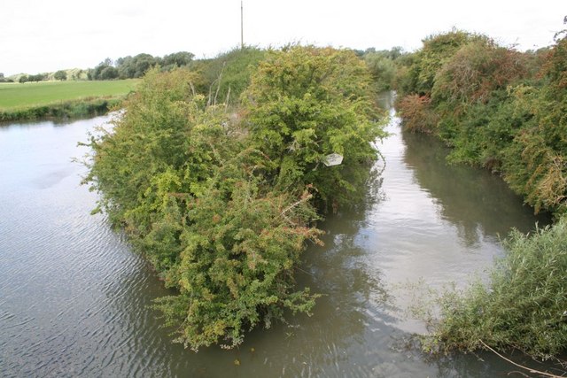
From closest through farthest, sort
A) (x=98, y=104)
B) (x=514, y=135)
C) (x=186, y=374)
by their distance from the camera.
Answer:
1. (x=186, y=374)
2. (x=514, y=135)
3. (x=98, y=104)

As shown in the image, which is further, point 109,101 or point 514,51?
point 109,101

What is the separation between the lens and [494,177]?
1711 centimetres

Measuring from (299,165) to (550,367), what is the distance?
7678 mm

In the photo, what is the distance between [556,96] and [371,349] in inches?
380

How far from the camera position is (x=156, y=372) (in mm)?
7215

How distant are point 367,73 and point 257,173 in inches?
831

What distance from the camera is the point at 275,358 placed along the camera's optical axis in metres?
7.41

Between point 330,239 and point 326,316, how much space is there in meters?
3.78

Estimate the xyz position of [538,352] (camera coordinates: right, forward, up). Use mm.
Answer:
(4262, 6852, -2743)

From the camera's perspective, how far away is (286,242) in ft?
26.2

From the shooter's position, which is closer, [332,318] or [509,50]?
[332,318]

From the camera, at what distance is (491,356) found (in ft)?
23.3

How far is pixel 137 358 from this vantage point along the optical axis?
757 centimetres

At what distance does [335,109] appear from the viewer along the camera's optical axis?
38.2 feet

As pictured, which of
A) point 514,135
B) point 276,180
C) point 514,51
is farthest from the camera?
point 514,51

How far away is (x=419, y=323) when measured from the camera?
8055 mm

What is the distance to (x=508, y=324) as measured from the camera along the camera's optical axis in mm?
6969

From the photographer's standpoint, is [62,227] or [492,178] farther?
[492,178]

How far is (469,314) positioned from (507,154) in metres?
9.65

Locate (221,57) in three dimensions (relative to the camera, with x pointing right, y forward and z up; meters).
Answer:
(-4.48, 29.38, 9.47)

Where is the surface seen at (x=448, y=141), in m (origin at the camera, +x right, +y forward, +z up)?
(9.21, 22.83, 2.67)

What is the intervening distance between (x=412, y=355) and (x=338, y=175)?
6157mm
